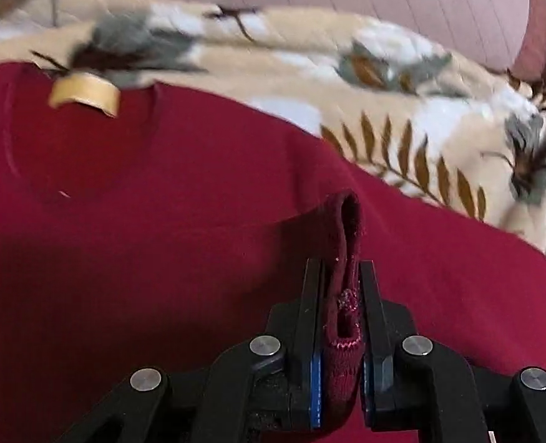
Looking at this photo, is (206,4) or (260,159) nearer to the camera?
(260,159)

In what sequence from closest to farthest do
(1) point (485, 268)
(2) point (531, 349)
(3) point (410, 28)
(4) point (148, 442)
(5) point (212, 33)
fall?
(4) point (148, 442) < (2) point (531, 349) < (1) point (485, 268) < (5) point (212, 33) < (3) point (410, 28)

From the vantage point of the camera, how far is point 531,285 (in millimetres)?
200

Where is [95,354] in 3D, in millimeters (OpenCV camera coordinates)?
(-74, 55, 140)

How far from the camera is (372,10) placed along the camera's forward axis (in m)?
0.315

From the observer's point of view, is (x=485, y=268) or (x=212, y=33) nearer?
(x=485, y=268)

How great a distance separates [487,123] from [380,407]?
13.25 inches

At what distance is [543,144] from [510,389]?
378 mm

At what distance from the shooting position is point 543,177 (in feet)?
0.934

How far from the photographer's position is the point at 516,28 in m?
0.353

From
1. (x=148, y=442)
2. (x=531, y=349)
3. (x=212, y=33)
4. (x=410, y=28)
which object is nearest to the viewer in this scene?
(x=148, y=442)

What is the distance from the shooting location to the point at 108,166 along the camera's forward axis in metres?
0.197

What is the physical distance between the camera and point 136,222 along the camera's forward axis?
0.183m

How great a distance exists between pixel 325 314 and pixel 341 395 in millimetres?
21

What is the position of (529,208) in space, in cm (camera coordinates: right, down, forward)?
(20.3, -0.6, 25.9)

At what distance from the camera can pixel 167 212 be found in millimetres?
191

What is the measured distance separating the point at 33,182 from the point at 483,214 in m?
0.293

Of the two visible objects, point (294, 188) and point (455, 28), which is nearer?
point (294, 188)

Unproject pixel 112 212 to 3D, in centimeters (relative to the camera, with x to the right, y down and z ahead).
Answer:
(-8.2, -0.3, 18.3)

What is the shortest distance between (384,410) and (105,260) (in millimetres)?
139

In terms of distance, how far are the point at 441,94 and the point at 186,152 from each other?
9.57 inches

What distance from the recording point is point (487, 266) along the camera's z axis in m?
0.203

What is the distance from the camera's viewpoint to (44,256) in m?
0.159
